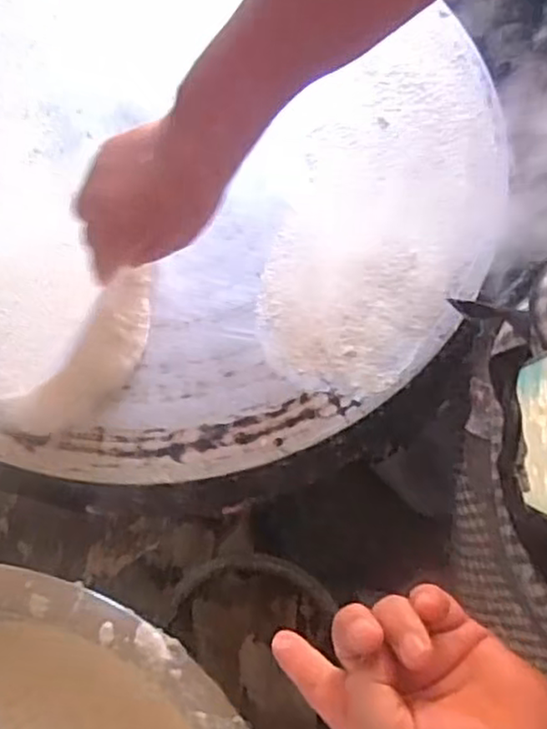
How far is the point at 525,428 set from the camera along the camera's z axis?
0.354 m

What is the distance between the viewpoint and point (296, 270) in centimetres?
53.6

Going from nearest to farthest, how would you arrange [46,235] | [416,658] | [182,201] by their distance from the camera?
[416,658]
[182,201]
[46,235]

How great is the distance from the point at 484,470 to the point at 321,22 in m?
0.291

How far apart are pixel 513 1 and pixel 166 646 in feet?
1.681

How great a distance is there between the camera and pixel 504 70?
1.606ft

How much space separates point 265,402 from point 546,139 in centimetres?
26.7

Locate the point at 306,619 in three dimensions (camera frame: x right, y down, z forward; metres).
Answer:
(0.044, 0.357, 0.989)

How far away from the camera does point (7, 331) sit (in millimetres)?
507

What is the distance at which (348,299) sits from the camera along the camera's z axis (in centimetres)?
53.4

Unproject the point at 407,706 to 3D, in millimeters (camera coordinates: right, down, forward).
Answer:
(53, 137, 288)

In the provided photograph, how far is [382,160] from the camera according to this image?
1.877 feet

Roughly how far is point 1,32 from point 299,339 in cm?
42.5

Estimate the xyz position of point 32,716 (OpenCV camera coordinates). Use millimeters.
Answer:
(-196, 281, 555)

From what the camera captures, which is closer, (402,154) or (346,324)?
(346,324)

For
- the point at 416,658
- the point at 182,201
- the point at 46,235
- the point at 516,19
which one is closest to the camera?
the point at 416,658

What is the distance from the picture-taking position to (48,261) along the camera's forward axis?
52.2cm

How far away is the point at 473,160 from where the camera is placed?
1.920 feet

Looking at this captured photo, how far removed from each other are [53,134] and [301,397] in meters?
0.317

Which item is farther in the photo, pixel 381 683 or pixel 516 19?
pixel 516 19

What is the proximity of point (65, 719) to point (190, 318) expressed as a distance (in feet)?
1.108

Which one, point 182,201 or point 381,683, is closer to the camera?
point 381,683

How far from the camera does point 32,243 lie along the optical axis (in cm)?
52.6
